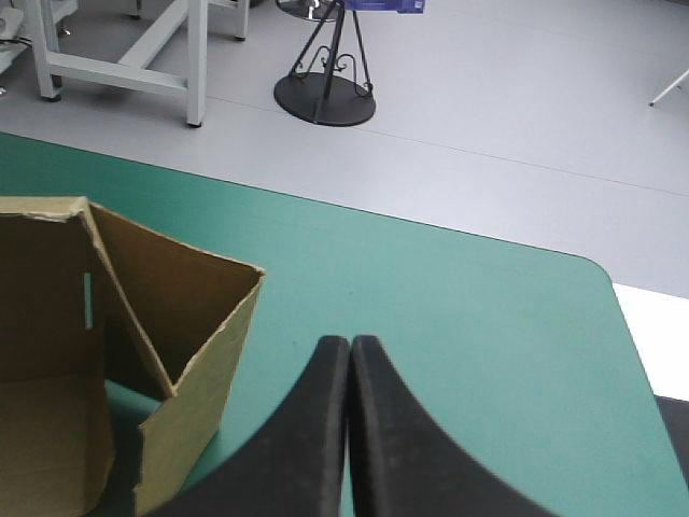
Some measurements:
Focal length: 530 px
- how far the box at x=185, y=301 from gripper fingers
(Unit: centimetres) Roughly is fine.
= 26
